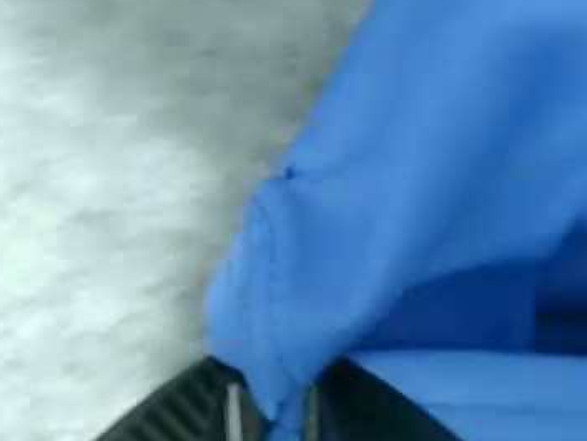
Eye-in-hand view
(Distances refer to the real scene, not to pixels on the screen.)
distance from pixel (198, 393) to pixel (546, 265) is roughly 71 mm
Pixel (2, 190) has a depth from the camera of 156 mm.
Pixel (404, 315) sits 140 mm from the camera.
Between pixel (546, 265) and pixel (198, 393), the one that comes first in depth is pixel (198, 393).
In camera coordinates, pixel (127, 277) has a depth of 164 mm.
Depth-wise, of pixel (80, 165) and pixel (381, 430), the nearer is pixel (381, 430).
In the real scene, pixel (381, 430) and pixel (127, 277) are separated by 77 mm, point to point.
